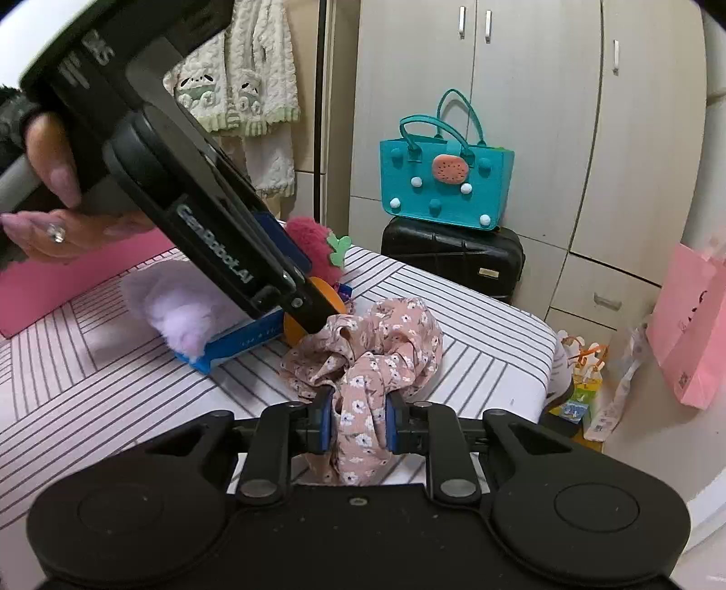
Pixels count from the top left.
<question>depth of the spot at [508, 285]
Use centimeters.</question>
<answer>About 73.6 cm from the camera.</answer>
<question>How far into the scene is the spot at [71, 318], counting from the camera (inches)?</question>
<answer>It's 8.4 in away.</answer>
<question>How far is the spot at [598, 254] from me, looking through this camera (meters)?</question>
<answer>I'd say 0.767 m.</answer>
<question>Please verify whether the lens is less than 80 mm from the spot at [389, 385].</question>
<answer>no</answer>
